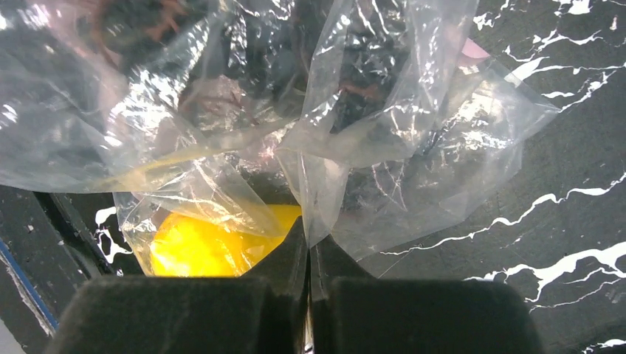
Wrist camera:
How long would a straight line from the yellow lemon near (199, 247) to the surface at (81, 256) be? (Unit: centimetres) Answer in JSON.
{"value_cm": 17.2}

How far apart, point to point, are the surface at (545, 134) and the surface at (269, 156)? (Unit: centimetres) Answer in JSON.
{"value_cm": 13.7}

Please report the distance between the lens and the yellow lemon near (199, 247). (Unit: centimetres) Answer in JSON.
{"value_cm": 15.0}

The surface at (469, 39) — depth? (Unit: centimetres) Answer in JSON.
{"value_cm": 14.7}

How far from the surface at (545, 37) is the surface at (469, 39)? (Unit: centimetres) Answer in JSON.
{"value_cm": 3.1}

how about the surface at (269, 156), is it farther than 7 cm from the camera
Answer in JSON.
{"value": true}

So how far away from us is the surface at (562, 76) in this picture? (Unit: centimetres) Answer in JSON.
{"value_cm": 14.2}

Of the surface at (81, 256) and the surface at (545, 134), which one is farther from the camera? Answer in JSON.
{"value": "surface at (81, 256)"}

